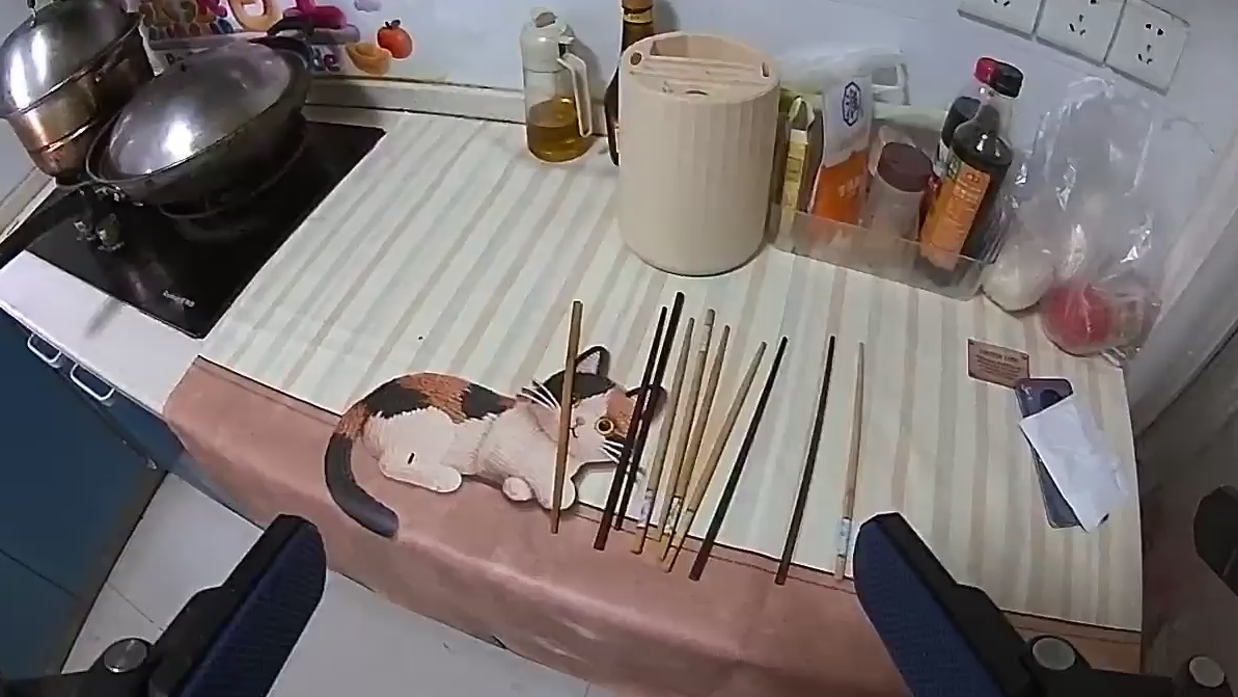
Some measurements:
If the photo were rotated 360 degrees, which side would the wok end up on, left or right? left
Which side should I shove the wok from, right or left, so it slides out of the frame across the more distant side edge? left
